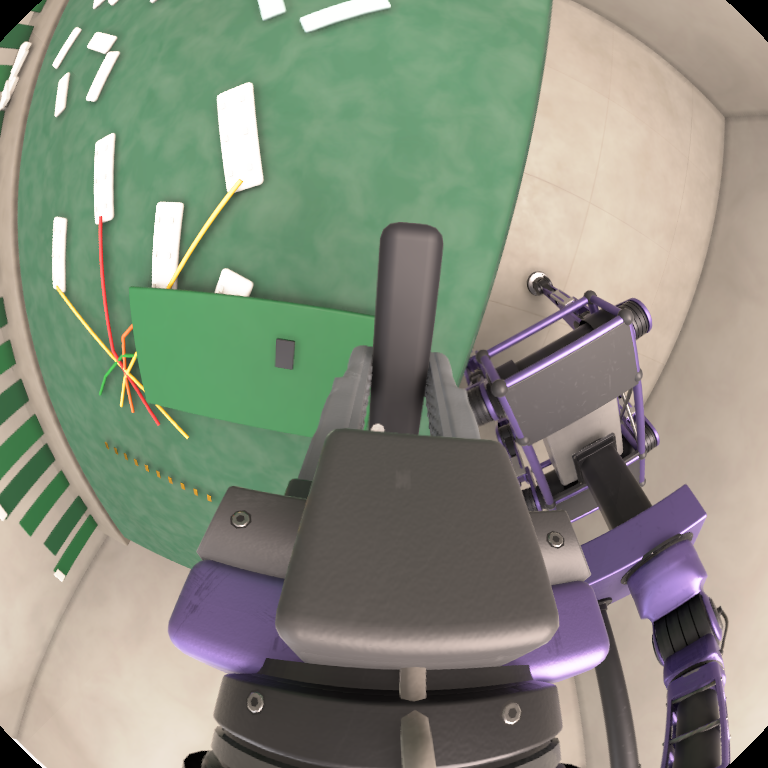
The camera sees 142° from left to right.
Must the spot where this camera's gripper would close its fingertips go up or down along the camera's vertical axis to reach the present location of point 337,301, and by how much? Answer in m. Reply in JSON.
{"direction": "up", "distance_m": 0.078}

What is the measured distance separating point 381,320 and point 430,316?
0.02 m

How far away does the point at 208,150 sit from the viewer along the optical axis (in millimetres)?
236

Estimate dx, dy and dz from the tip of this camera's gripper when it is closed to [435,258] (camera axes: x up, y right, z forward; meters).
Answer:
(0.041, 0.013, -0.046)

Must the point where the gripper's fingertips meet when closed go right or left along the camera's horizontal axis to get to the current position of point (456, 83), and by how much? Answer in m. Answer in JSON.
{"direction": "right", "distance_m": 0.063}

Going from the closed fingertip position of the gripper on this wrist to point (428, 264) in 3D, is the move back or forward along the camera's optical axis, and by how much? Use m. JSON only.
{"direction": "back", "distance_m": 0.046}

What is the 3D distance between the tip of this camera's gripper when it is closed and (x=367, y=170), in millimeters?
217

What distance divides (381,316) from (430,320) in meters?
0.02

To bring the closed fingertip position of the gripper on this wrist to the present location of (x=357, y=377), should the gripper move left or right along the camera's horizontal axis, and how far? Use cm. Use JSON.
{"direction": "left", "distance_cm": 2.0}

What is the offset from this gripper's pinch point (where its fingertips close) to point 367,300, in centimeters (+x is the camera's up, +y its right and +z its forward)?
(7.8, -2.6, 15.4)

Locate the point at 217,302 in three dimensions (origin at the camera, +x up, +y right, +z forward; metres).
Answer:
(0.092, -0.188, 0.306)

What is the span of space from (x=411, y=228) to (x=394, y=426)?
3.78 inches

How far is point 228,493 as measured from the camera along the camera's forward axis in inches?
2.37

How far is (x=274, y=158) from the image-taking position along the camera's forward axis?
247 mm

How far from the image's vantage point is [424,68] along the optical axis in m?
0.19

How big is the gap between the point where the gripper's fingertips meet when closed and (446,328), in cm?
18.2

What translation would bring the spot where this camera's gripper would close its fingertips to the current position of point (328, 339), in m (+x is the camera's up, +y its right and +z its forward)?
(0.037, -0.069, 0.166)

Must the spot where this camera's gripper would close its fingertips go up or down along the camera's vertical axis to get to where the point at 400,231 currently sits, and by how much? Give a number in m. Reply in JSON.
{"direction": "up", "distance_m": 0.051}

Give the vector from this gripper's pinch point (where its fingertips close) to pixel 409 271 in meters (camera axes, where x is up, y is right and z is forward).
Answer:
(0.036, 0.002, -0.044)

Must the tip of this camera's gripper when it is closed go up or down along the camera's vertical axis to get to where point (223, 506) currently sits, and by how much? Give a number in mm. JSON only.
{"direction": "down", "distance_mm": 38}
